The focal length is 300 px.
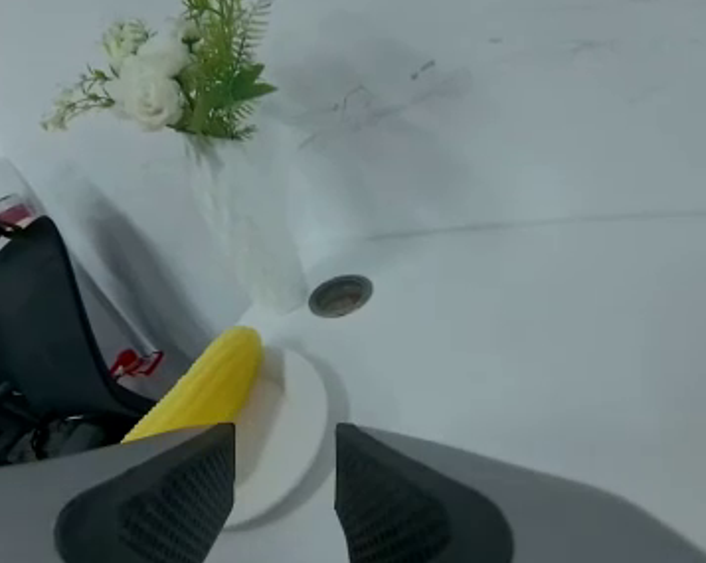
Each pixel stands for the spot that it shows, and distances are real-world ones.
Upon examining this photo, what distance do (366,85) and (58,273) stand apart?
2.343ft

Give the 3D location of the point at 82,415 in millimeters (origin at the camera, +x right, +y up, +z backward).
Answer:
(-712, -379, -558)

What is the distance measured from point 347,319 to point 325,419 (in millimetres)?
106

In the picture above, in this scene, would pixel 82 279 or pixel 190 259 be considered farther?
pixel 82 279

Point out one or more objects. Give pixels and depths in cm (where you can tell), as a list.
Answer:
- corn [194, 390]: 19.1 cm
- plate [291, 398]: 22.8 cm
- small dark disc [337, 297]: 31.7 cm
- white table [600, 330]
- white vase [254, 241]: 26.3 cm

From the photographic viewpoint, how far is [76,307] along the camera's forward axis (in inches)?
19.07

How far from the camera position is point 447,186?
1.104 ft

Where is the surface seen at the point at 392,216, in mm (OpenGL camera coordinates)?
(51, 81, -376)

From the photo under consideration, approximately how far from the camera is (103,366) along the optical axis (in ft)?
1.76

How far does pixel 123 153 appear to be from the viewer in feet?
1.44

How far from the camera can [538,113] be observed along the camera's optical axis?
0.865ft

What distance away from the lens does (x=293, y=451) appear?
0.19 m

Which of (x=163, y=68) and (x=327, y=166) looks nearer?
(x=163, y=68)

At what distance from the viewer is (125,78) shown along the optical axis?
151mm

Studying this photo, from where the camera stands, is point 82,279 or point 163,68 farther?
point 82,279

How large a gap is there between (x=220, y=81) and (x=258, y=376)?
0.806 feet

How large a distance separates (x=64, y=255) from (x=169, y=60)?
59.8 cm

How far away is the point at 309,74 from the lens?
295 millimetres
